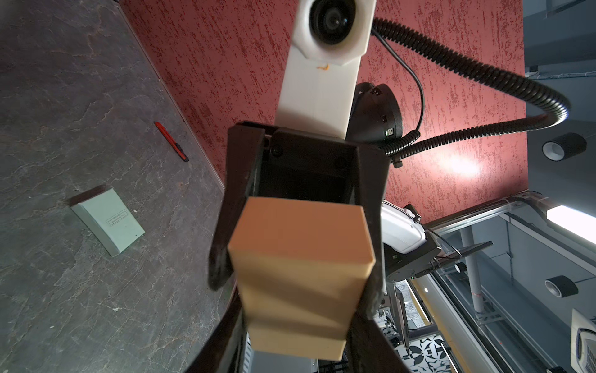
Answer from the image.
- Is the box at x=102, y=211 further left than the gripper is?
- yep
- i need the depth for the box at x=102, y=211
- 28.9 cm
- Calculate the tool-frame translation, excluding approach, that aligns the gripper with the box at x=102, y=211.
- left 26.8 cm / down 7.3 cm
